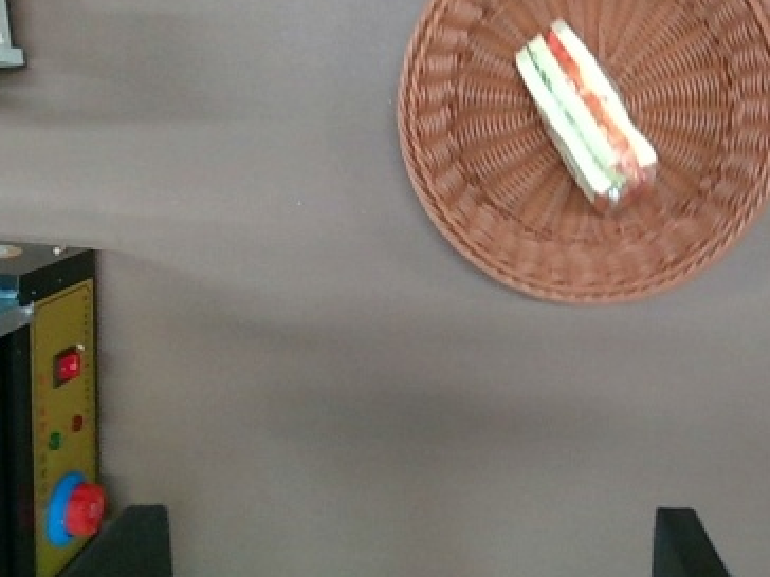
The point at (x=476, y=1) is 2.9 cm above the table.
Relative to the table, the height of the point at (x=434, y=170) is 3.5 cm.
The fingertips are 51.7 cm off the table.
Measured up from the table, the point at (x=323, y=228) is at 0.0 cm.
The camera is 66.8 cm above the table.
